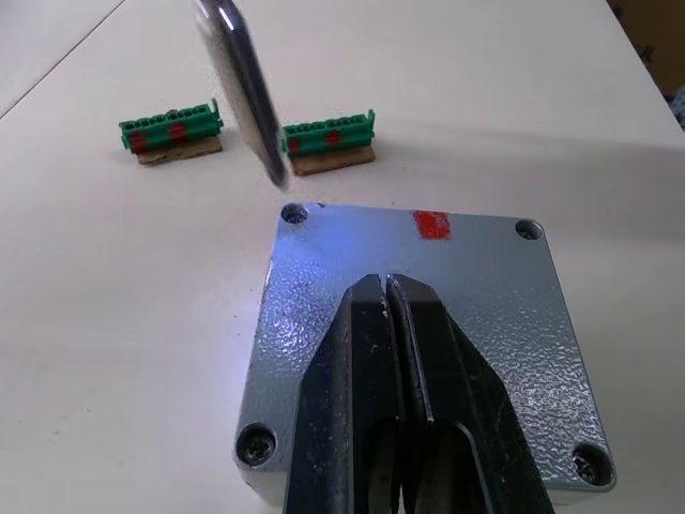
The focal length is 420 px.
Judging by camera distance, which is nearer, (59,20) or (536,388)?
(536,388)

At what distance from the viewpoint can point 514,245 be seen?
12.0 centimetres

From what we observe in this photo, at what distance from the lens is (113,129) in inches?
9.00

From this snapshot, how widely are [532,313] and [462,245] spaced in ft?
0.084

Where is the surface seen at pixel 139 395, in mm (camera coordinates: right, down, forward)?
(-70, 48, 143)

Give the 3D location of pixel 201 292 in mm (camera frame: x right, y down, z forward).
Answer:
(-57, 15, 169)

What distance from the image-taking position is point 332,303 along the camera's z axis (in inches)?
4.21

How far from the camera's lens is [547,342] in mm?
103

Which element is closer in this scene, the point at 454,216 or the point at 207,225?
the point at 454,216

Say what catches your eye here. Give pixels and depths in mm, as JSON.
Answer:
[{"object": "lid", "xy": [471, 284], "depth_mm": 110}]

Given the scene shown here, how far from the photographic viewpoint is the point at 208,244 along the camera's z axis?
0.603 feet

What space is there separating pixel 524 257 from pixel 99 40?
313 mm

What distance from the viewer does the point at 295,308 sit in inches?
4.15

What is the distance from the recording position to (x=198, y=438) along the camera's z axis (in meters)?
0.136

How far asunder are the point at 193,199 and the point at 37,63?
169 millimetres

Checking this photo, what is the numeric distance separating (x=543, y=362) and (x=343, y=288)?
5.2cm

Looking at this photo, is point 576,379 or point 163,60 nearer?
point 576,379

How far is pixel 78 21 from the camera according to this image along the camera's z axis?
0.979 feet
